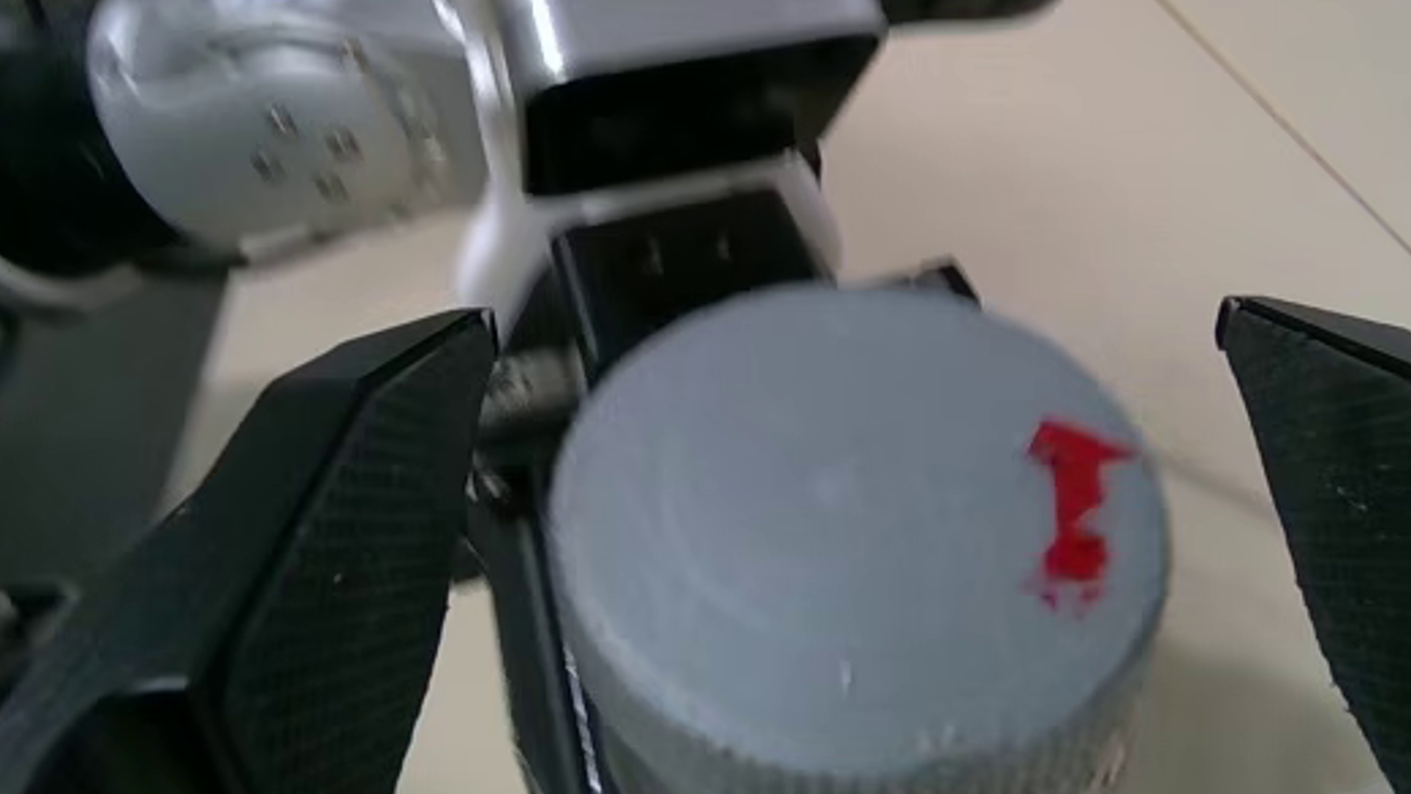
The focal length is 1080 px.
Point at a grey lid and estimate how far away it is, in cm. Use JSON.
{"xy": [822, 621], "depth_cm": 7.1}
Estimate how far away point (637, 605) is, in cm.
7.4
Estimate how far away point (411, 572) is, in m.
0.077
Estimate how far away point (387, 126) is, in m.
0.208
